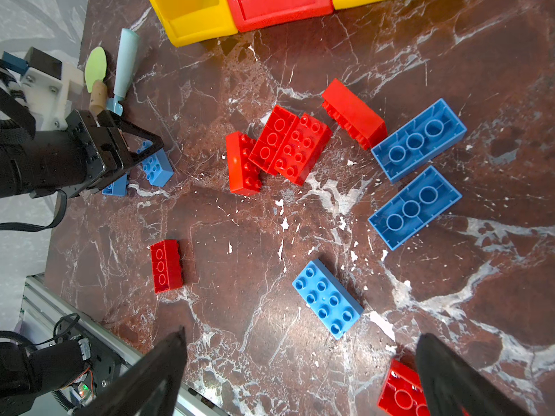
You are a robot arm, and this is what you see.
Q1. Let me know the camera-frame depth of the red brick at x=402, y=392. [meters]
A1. The camera is 0.185 m from the red brick at x=402, y=392.

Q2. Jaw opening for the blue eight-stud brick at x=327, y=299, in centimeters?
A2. Something like 3.6 cm.

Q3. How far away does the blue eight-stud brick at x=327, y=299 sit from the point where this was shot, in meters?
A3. It's 0.217 m away.

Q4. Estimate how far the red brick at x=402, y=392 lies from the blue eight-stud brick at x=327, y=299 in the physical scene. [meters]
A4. That's roughly 0.086 m.

